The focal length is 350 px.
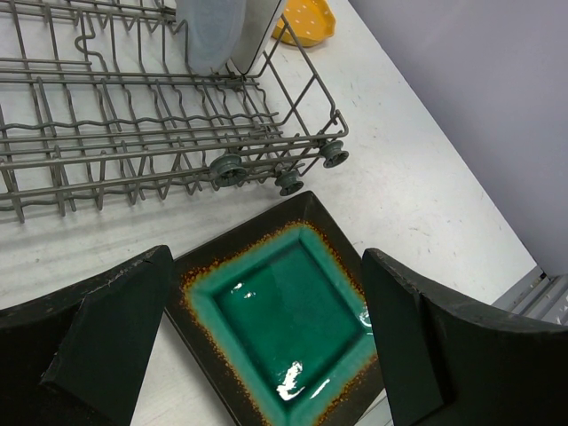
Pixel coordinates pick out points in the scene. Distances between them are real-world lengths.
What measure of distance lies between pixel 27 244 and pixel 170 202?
125 mm

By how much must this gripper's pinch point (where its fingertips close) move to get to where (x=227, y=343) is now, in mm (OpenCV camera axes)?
(-38, 93, 151)

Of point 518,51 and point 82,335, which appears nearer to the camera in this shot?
point 82,335

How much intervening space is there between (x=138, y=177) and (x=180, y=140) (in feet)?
0.327

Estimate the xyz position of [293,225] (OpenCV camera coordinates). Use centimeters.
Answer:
(1.7, 1.0, 38.1)

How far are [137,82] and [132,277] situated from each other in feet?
1.156

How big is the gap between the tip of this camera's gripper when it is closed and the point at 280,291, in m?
0.206

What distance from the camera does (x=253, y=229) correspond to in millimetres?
355

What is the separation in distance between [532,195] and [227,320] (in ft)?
1.946

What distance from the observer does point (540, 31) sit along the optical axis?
1.800ft

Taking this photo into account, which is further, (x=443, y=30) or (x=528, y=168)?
(x=443, y=30)

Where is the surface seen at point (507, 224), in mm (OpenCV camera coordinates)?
(405, 14, 607)

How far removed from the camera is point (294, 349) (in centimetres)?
32.6

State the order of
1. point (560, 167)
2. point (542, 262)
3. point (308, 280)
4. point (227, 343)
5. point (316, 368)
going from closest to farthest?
point (227, 343), point (316, 368), point (308, 280), point (560, 167), point (542, 262)

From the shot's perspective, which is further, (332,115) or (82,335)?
(332,115)

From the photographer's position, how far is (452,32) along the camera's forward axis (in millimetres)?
645

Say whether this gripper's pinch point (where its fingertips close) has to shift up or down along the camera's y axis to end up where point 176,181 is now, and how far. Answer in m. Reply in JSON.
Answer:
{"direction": "up", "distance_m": 0.052}

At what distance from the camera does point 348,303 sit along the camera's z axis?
0.374 meters

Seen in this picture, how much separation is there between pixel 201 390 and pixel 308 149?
0.820ft

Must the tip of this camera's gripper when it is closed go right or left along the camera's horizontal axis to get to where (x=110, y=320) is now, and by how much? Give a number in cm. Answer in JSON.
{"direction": "left", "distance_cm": 4.2}

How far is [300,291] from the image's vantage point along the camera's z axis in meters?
0.357

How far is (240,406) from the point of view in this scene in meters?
0.279

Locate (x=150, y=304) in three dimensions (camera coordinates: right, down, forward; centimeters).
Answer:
(-4.7, 3.3, 12.8)

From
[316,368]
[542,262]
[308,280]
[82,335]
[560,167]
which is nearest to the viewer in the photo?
[82,335]

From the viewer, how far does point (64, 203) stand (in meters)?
0.307

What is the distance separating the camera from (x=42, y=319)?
7.2cm

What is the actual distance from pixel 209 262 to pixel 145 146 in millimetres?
143
